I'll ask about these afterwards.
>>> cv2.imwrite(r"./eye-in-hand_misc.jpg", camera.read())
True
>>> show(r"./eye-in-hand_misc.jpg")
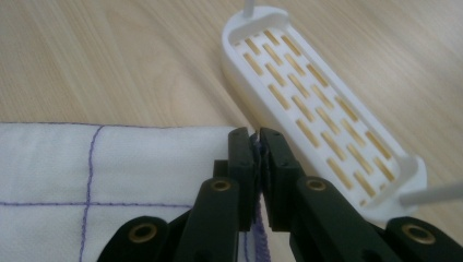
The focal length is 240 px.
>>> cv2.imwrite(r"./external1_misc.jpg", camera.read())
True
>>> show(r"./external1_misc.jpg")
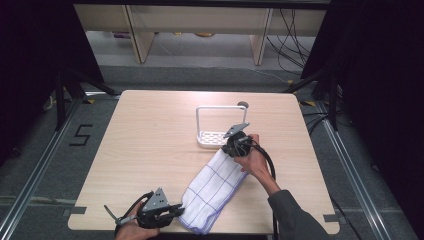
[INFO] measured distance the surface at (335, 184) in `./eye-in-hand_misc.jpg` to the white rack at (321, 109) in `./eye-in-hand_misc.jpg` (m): 0.055
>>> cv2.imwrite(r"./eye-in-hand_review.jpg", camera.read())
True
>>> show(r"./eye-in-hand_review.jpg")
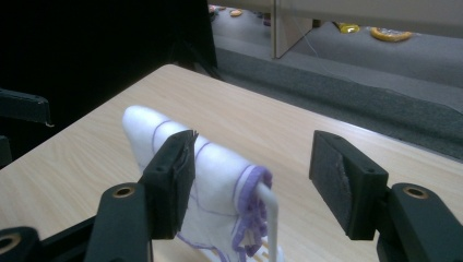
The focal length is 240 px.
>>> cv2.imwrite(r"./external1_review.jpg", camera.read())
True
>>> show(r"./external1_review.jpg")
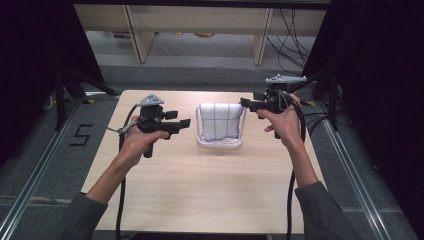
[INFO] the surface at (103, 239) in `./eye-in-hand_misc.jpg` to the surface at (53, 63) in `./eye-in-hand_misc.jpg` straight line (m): 0.133
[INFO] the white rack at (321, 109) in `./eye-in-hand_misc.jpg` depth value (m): 0.165
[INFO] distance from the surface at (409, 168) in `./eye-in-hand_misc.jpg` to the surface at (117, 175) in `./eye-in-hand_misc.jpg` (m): 0.184
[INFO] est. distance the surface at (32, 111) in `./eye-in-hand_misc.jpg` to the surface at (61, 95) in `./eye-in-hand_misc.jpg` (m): 0.021
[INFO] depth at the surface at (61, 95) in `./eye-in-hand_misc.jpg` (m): 0.167
